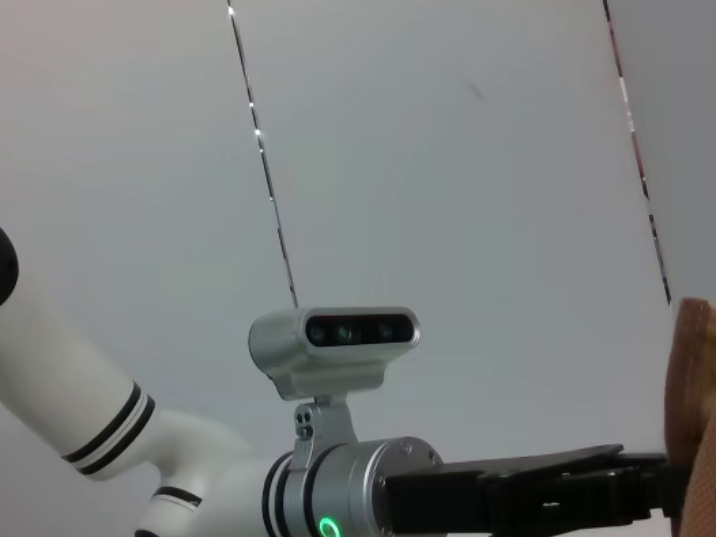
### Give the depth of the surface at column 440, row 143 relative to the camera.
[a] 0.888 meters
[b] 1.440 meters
a

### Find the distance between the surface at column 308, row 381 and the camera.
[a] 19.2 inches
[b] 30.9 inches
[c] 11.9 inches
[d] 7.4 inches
a

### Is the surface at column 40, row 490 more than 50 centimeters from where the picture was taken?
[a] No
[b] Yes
b

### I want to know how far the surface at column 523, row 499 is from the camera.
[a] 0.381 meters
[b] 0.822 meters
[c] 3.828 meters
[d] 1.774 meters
a

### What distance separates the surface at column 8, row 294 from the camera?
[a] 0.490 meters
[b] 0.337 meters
a

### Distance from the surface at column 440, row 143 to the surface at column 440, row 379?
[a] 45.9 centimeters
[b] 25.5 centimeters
b

